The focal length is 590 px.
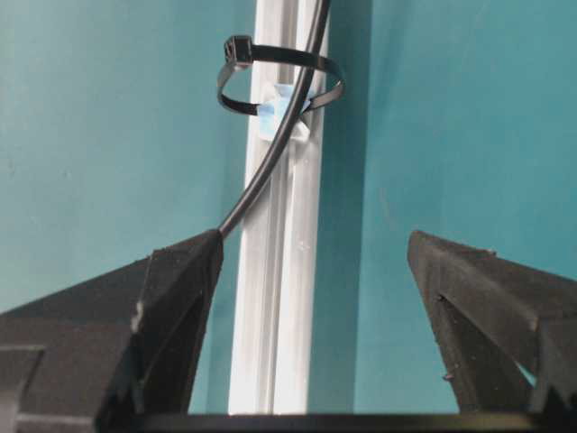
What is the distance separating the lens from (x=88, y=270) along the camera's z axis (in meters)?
0.250

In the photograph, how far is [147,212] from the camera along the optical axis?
0.254 m

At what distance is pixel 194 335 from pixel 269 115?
11.5 centimetres

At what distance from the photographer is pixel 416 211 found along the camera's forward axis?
0.257 metres

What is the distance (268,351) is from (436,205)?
0.098 meters

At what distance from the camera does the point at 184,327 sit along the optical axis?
0.421 ft

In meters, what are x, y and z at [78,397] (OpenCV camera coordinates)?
(-0.027, 0.023, 0.077)

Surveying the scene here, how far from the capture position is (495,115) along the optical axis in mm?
263

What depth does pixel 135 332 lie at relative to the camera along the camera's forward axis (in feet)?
0.294

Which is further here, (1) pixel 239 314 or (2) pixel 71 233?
(2) pixel 71 233

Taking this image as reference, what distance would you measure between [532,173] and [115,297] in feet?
0.705

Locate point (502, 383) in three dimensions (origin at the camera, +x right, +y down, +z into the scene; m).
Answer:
(0.044, 0.032, 0.119)

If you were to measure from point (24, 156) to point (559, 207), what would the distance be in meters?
0.235

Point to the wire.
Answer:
[268,169]

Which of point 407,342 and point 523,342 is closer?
point 523,342

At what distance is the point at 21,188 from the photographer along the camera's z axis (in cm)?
25.4

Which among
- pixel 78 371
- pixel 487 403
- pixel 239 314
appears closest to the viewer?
pixel 78 371

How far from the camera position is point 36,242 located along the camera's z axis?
0.251 metres
